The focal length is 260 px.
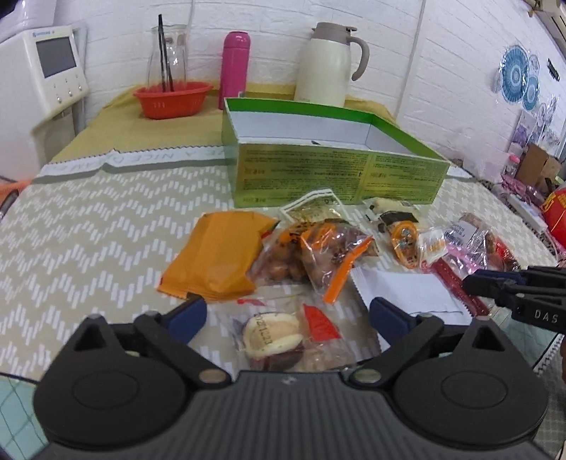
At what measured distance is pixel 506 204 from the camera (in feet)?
2.298

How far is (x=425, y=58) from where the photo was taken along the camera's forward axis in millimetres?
667

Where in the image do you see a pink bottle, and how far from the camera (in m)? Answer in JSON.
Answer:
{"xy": [235, 64], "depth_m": 0.513}

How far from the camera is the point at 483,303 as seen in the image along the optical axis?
7.75 inches

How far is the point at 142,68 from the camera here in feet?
1.662

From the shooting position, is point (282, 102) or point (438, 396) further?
point (282, 102)

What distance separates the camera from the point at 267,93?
0.654 meters

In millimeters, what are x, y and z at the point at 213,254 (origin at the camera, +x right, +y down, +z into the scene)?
(-55, 14, 181)

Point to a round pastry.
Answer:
(272,336)

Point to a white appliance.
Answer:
(53, 67)

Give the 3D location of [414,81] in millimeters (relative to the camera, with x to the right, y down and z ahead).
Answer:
(424, -528, 723)

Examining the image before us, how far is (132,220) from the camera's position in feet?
0.733

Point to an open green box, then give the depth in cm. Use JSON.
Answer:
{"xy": [333, 177], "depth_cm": 27.2}

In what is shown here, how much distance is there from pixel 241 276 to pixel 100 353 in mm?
119

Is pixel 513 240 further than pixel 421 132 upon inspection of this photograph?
No

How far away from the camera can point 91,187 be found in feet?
0.832

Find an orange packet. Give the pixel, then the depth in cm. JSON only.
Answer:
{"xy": [216, 255], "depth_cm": 18.2}

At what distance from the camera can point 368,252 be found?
22.2 cm

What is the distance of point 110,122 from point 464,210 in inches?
28.62

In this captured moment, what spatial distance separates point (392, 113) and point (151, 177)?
80.5cm

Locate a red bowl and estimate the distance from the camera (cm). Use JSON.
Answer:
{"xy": [173, 99], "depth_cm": 44.6}

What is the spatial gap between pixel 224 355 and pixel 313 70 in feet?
2.106

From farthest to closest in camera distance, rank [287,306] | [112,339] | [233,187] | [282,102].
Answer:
[282,102]
[233,187]
[287,306]
[112,339]
